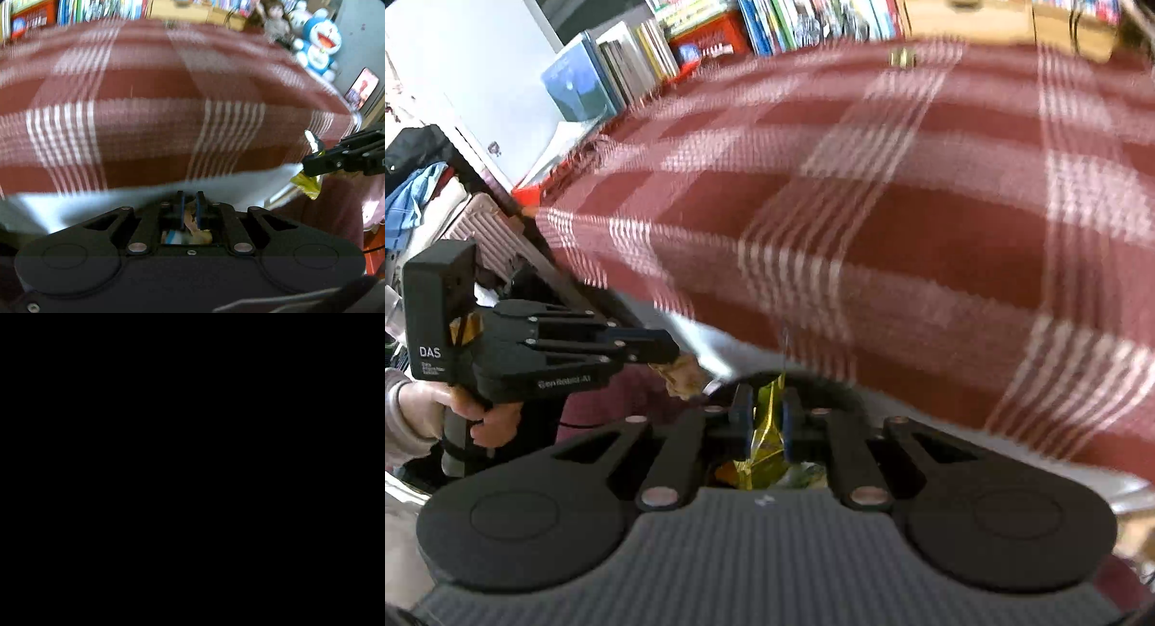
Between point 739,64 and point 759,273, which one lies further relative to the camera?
point 739,64

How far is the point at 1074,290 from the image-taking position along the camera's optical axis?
0.138m

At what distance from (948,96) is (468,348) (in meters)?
0.470

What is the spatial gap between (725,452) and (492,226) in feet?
2.642

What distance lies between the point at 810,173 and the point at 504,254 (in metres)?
0.687

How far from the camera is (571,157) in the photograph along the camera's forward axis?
1.663ft

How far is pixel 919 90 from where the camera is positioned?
1.017 ft

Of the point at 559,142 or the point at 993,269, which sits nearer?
the point at 993,269

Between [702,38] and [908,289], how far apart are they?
0.821 m

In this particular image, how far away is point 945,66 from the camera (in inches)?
13.14

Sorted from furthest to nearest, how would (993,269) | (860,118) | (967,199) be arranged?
1. (860,118)
2. (967,199)
3. (993,269)

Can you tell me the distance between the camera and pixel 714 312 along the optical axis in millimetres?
340

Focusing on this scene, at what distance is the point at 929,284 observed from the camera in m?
0.178

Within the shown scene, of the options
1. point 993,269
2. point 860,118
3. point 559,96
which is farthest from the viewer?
point 559,96

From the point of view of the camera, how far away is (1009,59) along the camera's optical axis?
30.9 cm

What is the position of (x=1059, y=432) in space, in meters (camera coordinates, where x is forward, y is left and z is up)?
(0.159, -0.184, -0.077)

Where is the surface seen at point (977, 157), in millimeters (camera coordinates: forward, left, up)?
(219, -159, 114)

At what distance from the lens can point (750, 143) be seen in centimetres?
34.8

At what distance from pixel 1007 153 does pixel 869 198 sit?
12.2 centimetres

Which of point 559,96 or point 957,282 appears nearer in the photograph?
point 957,282

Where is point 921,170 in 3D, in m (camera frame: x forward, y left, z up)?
(0.230, -0.113, 0.101)

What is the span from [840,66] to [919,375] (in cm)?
44.7

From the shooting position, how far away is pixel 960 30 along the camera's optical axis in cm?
40.6
